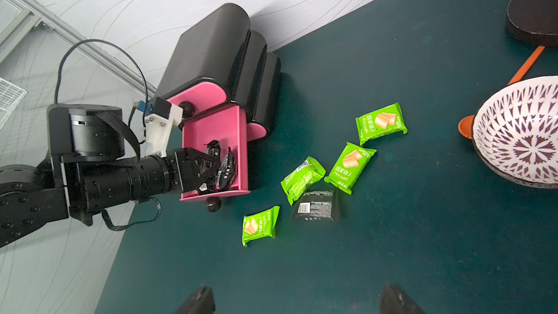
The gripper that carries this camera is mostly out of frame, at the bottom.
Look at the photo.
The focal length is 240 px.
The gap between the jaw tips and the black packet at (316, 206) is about 28 cm.
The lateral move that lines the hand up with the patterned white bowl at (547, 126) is 28 cm right.
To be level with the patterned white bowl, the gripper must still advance 19 cm.
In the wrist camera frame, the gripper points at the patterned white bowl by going up.
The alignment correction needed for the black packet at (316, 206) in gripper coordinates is 4 cm right and 13 cm down.
